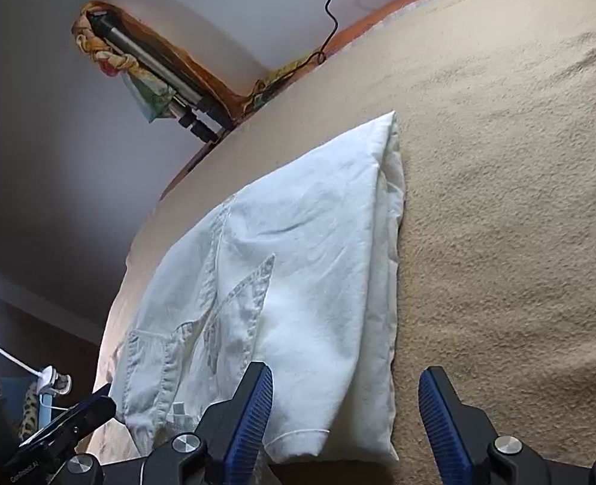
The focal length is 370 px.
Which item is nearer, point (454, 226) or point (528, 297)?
point (528, 297)

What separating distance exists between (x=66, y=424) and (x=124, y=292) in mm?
383

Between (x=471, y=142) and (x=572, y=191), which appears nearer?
(x=572, y=191)

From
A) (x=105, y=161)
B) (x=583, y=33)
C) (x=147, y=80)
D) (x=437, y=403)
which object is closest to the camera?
(x=437, y=403)

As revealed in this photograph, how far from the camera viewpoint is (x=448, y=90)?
206 mm

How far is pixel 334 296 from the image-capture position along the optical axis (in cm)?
14.6

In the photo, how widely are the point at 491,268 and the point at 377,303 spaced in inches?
1.89

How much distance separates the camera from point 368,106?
0.876 feet

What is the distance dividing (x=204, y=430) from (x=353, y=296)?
0.257 feet

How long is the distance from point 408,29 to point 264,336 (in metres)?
0.31

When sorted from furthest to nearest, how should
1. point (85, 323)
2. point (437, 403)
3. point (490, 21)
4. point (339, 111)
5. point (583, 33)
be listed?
point (85, 323), point (339, 111), point (490, 21), point (583, 33), point (437, 403)

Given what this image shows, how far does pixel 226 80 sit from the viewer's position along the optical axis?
21.68 inches

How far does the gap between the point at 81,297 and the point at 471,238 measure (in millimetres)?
1665

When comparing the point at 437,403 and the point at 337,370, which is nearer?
the point at 437,403

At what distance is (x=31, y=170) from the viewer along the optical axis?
78.2 centimetres

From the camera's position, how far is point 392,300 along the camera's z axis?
0.493 feet

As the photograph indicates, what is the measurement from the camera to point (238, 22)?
47.8cm

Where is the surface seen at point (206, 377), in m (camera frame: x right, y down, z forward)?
(-0.050, 0.070, 0.183)

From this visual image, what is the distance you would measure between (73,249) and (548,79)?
4.250ft

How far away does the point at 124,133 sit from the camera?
0.67 m

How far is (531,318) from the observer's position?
0.10 metres

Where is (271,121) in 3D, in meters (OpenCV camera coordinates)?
(-0.034, -0.142, 0.419)

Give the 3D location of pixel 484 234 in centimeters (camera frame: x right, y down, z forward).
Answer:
(7.5, -0.4, 13.6)
